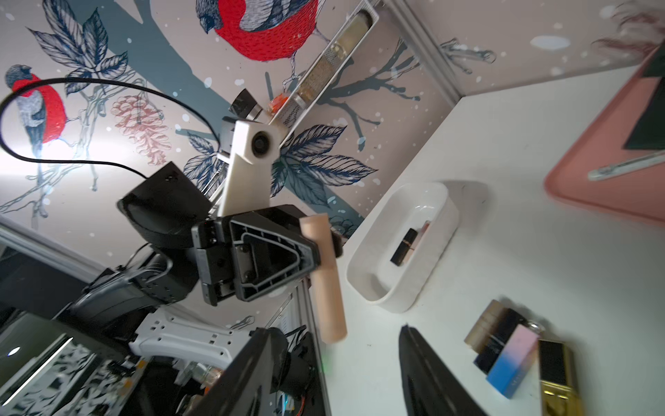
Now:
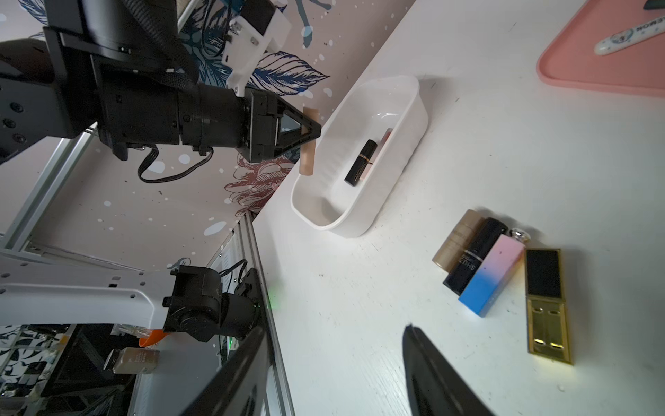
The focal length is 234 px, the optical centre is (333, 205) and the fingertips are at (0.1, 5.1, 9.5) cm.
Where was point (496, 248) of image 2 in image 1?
[515, 336]
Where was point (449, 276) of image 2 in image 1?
[479, 357]
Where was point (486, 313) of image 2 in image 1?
[511, 395]
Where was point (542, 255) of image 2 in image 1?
[552, 346]
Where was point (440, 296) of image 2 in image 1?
[471, 375]
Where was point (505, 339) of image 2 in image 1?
out of view
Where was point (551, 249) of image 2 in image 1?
[559, 342]
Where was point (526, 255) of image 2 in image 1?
[539, 345]
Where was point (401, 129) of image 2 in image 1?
[436, 224]
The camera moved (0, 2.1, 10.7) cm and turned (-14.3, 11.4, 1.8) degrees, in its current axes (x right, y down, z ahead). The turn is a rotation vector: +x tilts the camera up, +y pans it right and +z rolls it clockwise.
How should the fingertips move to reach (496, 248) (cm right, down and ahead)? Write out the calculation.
Match in image 1: (515, 336)
Lens distortion: small
Corrected for the turn = (515, 336) rotated by (14.3, -11.4, -1.8) degrees = (440, 254)
Disparity in x = 440 - 496 = -56 px
Pixels from centre = 440 - 333 = 107 px
Depth = (focal length * move right - pixels from centre * move ahead) / disparity = (234 * 0 - 107 * 10.7) / (-56) = (0 - 1144.9) / (-56) = -1144.9 / (-56) = 20.4 cm
Right of the camera: about 14.2 cm
Down from the camera: about 3.5 cm
Offset = (right, down, depth) - fingertips = (14.2, 3.5, 20.4) - (0.1, 5.1, 9.5) = (14.1, -1.6, 10.9) cm
Between the fingers? no
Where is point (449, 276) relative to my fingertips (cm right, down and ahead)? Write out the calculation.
Match in image 1: (479, 357)
Lens distortion: small
Corrected for the turn = (479, 357) rotated by (14.3, -11.4, -1.8) degrees = (412, 272)
Disparity in x = 412 - 449 = -37 px
Pixels from centre = 412 - 333 = 79 px
Depth = (focal length * move right - pixels from centre * move ahead) / disparity = (234 * 0 - 79 * 10.7) / (-37) = (0 - 845.3) / (-37) = -845.3 / (-37) = 22.8 cm
Right of the camera: about 11.3 cm
Down from the camera: about 6.5 cm
Offset = (right, down, depth) - fingertips = (11.3, 6.5, 22.8) - (0.1, 5.1, 9.5) = (11.2, 1.4, 13.3) cm
Between the fingers? no
